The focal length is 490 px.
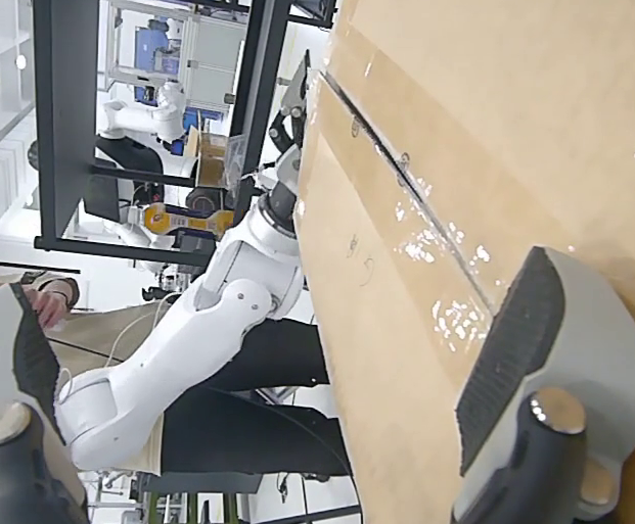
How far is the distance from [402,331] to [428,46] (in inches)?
4.31

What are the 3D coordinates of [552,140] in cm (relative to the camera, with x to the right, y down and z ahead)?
(5.7, -2.9, 12.1)

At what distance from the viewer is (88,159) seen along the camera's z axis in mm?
942

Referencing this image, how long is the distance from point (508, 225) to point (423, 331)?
54 mm

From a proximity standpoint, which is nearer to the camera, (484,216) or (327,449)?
(484,216)

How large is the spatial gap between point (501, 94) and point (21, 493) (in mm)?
143

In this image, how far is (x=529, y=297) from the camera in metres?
0.093

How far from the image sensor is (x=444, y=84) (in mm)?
173

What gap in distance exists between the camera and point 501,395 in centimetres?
8.4

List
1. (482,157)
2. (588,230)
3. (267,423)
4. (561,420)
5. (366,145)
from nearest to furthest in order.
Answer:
(561,420) < (588,230) < (482,157) < (366,145) < (267,423)

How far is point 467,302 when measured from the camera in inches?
5.87

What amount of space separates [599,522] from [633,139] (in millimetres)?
71

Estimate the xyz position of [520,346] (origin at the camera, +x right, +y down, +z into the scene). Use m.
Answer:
(0.035, 0.015, 0.087)

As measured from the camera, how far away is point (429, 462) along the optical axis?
16.1 centimetres

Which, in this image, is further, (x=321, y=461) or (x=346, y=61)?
(x=321, y=461)

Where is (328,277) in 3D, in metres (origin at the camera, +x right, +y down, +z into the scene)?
(0.004, 0.012, 0.281)

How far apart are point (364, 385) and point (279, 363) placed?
2.723ft

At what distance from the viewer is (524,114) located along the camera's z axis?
0.432 ft

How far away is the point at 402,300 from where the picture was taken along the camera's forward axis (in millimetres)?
192

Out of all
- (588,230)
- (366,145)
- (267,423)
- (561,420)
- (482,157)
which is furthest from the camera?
(267,423)

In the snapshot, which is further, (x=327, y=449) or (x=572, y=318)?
(x=327, y=449)

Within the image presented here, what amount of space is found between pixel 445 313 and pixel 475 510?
0.094 m

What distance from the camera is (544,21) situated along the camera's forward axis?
0.410 feet
